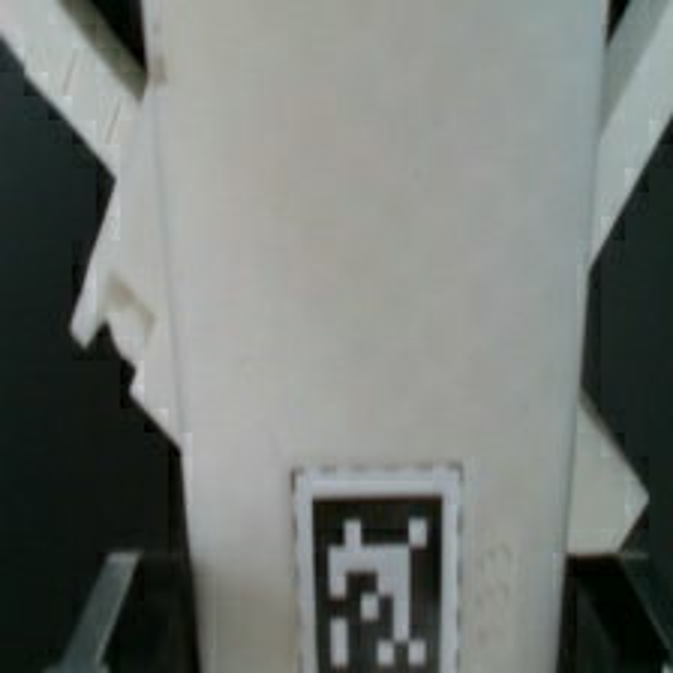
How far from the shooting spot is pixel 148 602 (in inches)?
2.82

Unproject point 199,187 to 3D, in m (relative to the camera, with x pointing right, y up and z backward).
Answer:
(-0.018, 0.010, -0.060)

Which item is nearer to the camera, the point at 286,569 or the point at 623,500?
the point at 286,569

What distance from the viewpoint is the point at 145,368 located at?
112mm

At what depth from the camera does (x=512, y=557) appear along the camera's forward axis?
0.225 feet

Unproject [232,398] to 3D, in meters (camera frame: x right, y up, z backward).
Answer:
(-0.015, -0.005, -0.064)

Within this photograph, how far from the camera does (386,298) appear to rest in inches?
2.43

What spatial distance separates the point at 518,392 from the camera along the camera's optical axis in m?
0.064

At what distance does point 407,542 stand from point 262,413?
0.075ft

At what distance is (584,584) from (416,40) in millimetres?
52

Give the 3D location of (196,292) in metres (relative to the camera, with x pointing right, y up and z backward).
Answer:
(-0.019, 0.003, -0.062)

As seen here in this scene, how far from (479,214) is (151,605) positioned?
5.7cm

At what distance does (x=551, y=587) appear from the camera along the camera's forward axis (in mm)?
70

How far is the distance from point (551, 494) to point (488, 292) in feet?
0.064

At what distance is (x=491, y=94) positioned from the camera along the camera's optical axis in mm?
58

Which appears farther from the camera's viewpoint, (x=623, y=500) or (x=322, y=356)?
(x=623, y=500)

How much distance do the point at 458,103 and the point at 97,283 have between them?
86 millimetres

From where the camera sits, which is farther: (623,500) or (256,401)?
(623,500)

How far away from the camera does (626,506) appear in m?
0.115

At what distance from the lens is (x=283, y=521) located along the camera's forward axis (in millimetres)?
67
